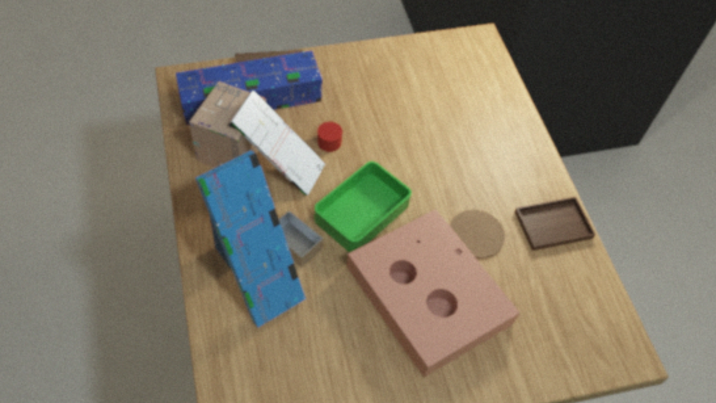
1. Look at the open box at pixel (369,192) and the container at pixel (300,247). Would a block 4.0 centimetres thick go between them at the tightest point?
no
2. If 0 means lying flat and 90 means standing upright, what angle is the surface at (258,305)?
62°
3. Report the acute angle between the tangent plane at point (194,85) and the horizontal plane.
0°
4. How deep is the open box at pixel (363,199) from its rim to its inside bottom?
3.0 centimetres
